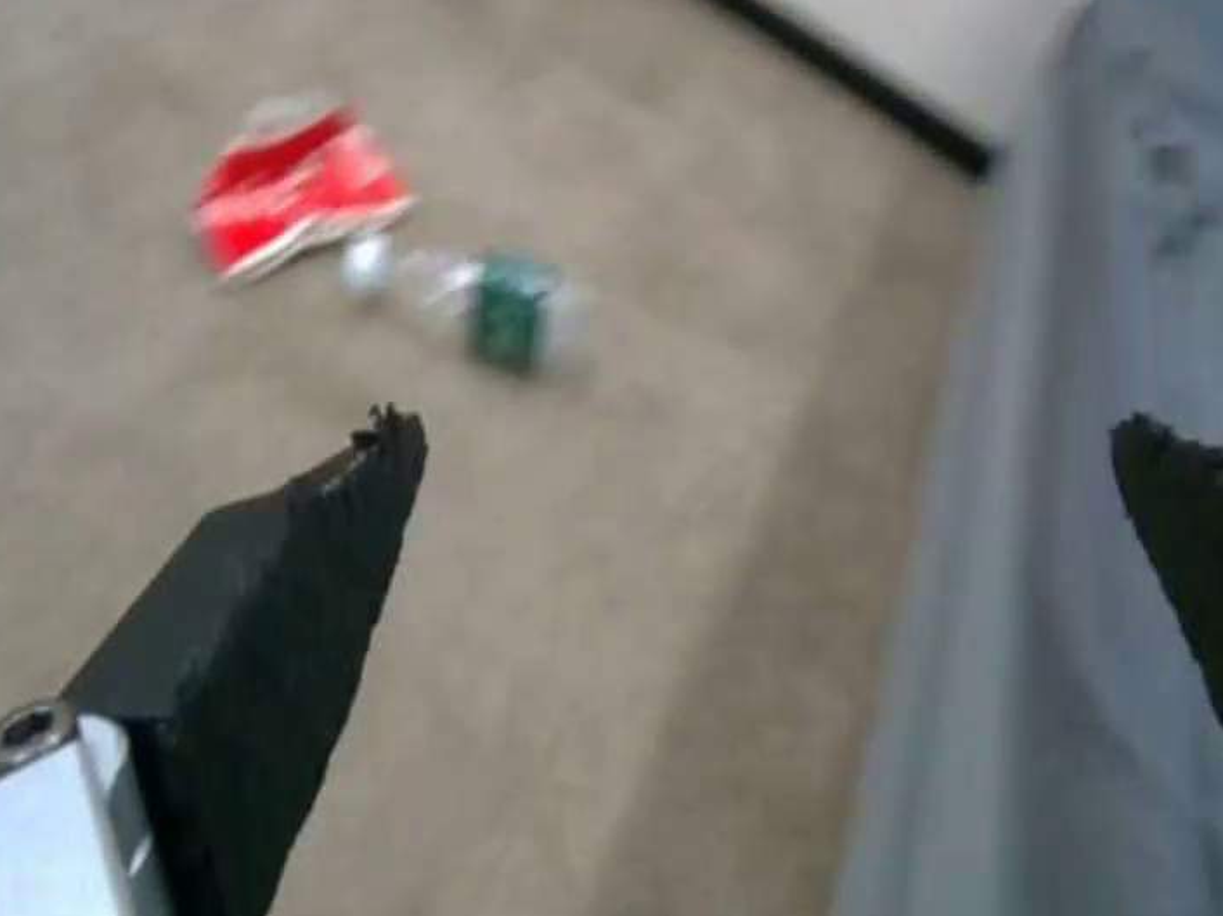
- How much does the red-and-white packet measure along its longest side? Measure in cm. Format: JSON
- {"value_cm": 15.7}
